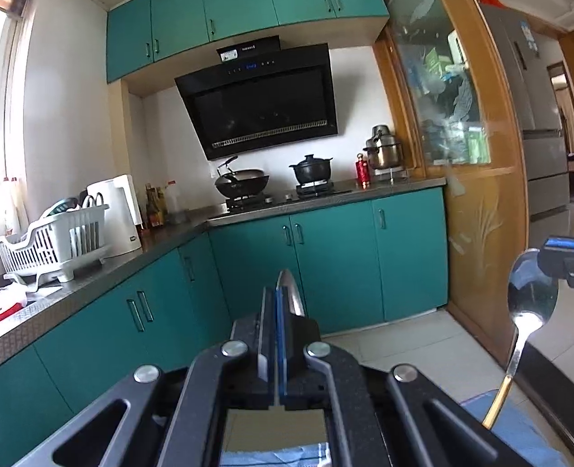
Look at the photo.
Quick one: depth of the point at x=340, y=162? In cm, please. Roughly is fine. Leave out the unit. 179
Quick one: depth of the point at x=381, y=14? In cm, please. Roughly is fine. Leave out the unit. 118
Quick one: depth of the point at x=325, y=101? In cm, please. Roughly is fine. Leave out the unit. 156
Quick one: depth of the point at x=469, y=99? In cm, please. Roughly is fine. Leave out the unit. 90
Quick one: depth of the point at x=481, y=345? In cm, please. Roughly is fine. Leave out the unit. 105
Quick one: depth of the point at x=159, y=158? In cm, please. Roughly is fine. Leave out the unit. 178
